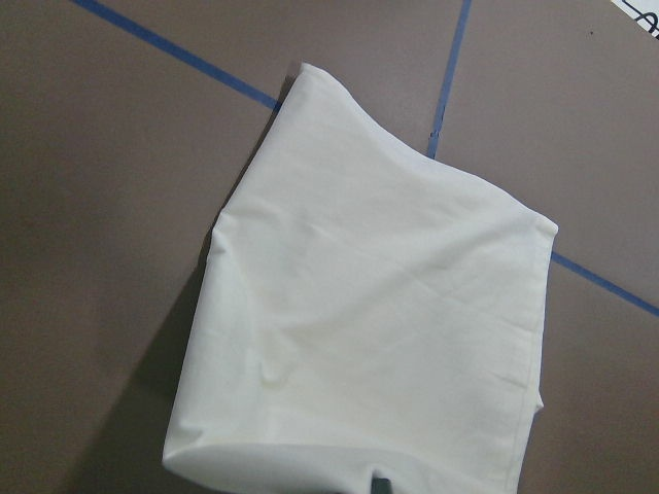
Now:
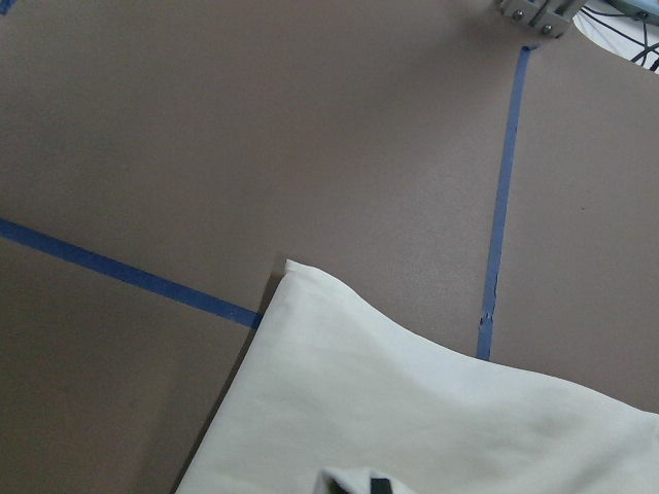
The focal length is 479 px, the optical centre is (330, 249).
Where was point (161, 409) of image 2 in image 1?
[214, 150]
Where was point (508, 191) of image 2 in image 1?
[458, 47]
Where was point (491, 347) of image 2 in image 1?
[436, 152]
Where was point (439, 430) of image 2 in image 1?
[398, 193]
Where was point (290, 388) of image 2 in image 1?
[304, 148]
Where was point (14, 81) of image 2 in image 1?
out of view
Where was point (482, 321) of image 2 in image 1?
[432, 135]
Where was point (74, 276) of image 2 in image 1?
[146, 49]
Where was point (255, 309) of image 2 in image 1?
[276, 97]
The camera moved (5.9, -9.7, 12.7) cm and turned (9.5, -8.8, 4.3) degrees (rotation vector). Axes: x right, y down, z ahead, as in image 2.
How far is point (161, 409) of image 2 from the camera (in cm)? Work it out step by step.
Same point in image 1: (214, 150)
Lens distortion: small
With the camera's turn undone = (214, 150) rotated by (-9.5, 8.8, -4.3) degrees = (287, 238)
Shift in y = 238 - 409 = -171 px
Pixels from centre = 238 - 249 = -11 px
Depth = (focal length * move down - pixels from centre * move ahead) / shift = (479 * (-9.7) - (-11) * 12.7) / (-171) = (-4646.3 - (-139.7)) / (-171) = -4506.6 / (-171) = 26.4 cm
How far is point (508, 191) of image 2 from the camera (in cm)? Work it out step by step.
Same point in image 1: (458, 47)
Lens distortion: small
With the camera's turn undone = (458, 47) rotated by (-9.5, 8.8, -4.3) degrees = (518, 116)
Shift in y = 116 - 191 = -75 px
Pixels from centre = 116 - 249 = -133 px
Depth = (focal length * move down - pixels from centre * move ahead) / shift = (479 * (-9.7) - (-133) * 12.7) / (-75) = (-4646.3 - (-1689.1)) / (-75) = -2957.2 / (-75) = 39.4 cm
